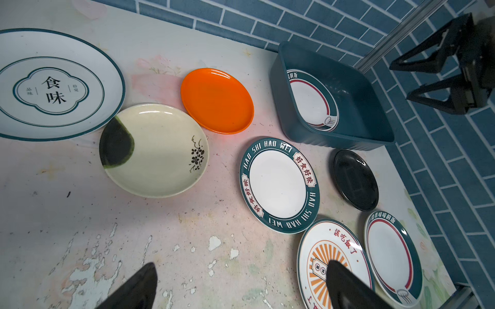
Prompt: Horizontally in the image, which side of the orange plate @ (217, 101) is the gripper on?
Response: Right.

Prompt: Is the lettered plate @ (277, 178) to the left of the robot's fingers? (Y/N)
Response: N.

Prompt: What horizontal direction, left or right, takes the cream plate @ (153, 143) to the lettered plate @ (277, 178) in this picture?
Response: Right.

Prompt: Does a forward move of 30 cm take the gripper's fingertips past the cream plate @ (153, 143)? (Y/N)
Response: Y.

